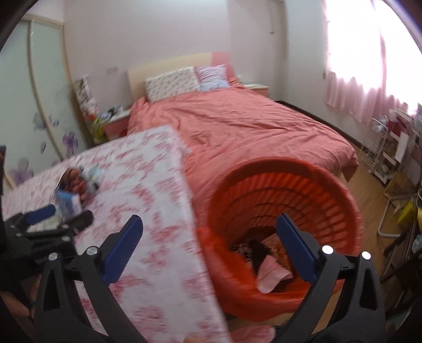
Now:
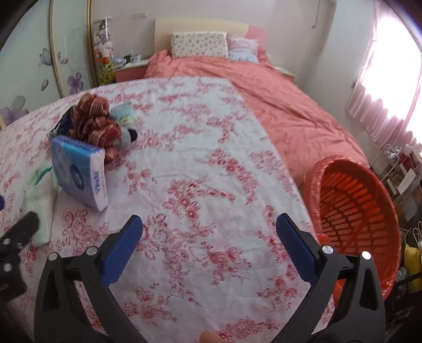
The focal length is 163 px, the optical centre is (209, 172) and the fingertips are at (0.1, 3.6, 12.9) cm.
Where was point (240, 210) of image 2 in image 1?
[140, 217]
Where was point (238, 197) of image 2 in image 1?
[141, 209]
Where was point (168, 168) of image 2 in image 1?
[111, 200]
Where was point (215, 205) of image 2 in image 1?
[128, 215]
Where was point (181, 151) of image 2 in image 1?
[119, 189]
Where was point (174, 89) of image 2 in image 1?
[127, 146]
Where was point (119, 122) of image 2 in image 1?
[88, 179]
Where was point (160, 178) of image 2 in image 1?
[107, 206]
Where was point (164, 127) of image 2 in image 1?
[114, 177]
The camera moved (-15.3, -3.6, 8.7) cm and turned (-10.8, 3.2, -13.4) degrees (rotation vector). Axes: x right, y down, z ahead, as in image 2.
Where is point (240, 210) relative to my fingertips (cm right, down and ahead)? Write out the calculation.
In image 1: (140, 217)
Lens distortion: too large to triangulate
Depth by eye ≈ 13.7 cm
Right of the camera = (x - centre x) · depth / focal length = (240 - 209) · 13.7 / 163 = 2.6 cm
Down from the camera = (y - centre y) · depth / focal length = (210 - 172) · 13.7 / 163 = 3.2 cm
From the fingertips = (right, down, depth) - fingertips = (2.6, 3.2, 13.7) - (0.1, 3.6, 12.9) = (2.5, -0.4, 0.8) cm
If I closed now, would that point be between the fingertips? maybe
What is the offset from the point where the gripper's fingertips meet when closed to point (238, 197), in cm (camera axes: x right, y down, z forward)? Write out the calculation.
In image 1: (141, 209)
Lens distortion: too large to triangulate
Depth by eye ≈ 14.5 cm
Right of the camera = (x - centre x) · depth / focal length = (238 - 209) · 14.5 / 163 = 2.6 cm
Down from the camera = (y - centre y) · depth / focal length = (197 - 172) · 14.5 / 163 = 2.2 cm
From the fingertips = (right, down, depth) - fingertips = (2.6, 2.2, 14.5) - (0.1, 3.6, 12.9) = (2.5, -1.4, 1.6) cm
If I closed now, would that point be between the fingertips? no
